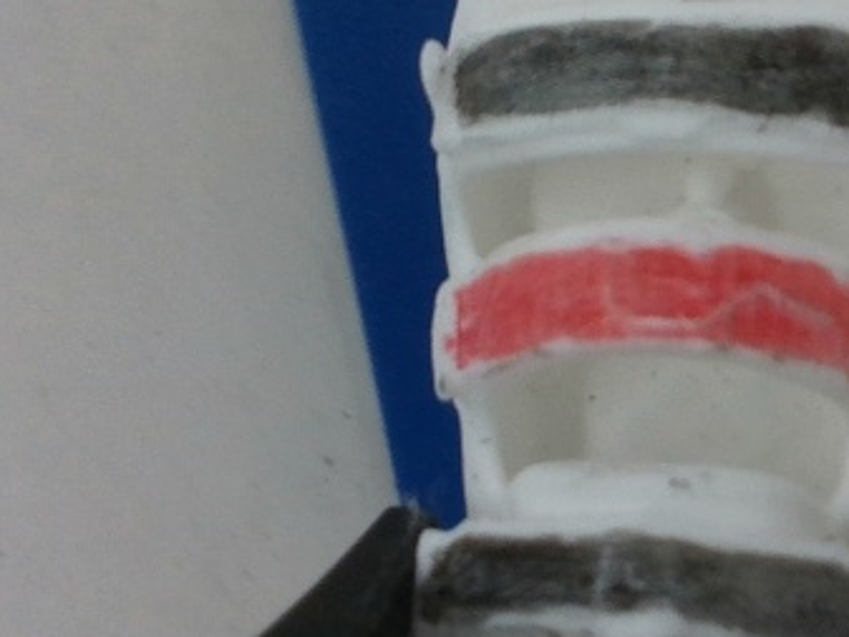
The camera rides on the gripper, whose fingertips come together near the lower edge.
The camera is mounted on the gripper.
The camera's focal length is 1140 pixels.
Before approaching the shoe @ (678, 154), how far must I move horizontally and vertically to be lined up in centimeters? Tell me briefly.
Jog 0 centimeters to the right and 5 centimeters up.
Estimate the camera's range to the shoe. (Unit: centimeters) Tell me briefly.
10 centimeters from the camera.
